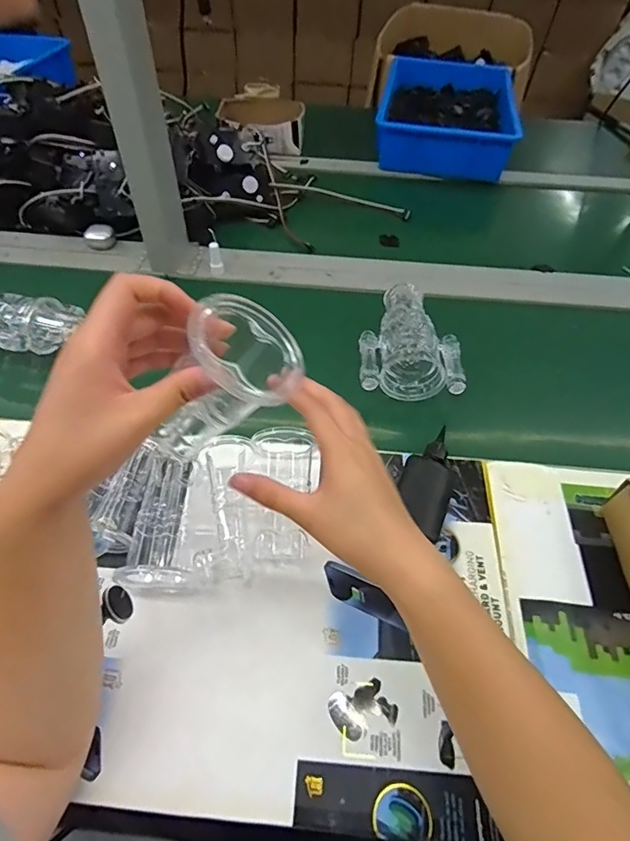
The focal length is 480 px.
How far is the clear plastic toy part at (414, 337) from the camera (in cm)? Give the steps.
Edges: (410, 284), (410, 402)
True span ≈ 15.6 cm
Apparent span = 402 - 284 = 118 px
Depth = focal length × true span / apparent span = 480 × 15.6 / 118 = 63.5 cm
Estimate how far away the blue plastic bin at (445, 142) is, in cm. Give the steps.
Edges: (374, 119), (521, 119)
True span ≈ 32.4 cm
Apparent span = 521 - 374 = 147 px
Depth = focal length × true span / apparent span = 480 × 32.4 / 147 = 105.8 cm
